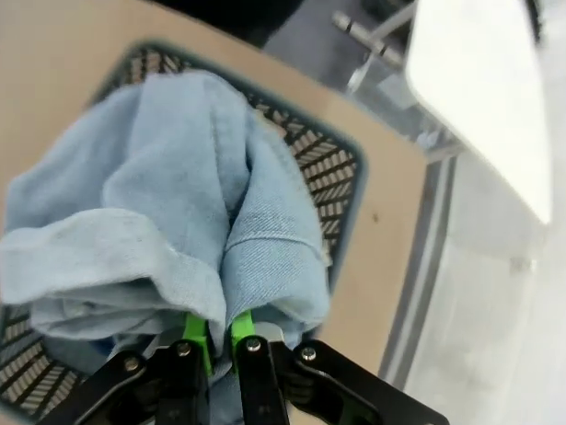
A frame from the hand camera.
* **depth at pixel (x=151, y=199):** 13.1 cm
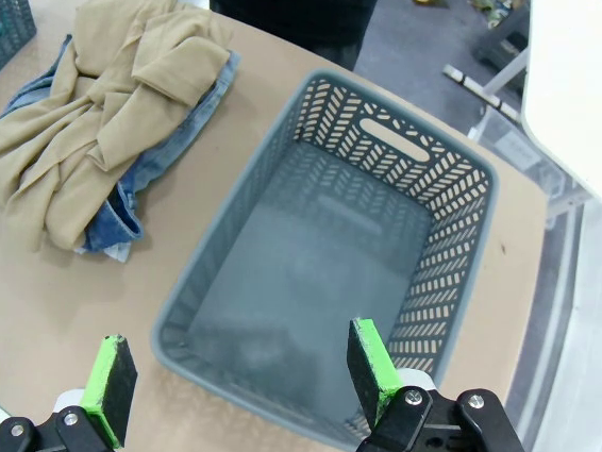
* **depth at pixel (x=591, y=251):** 147.6 cm
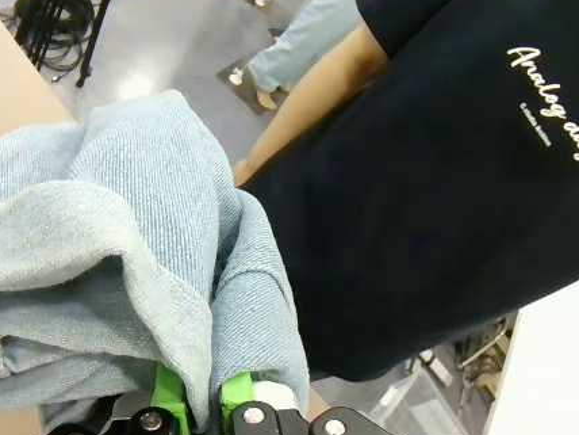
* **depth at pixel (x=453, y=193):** 49.1 cm
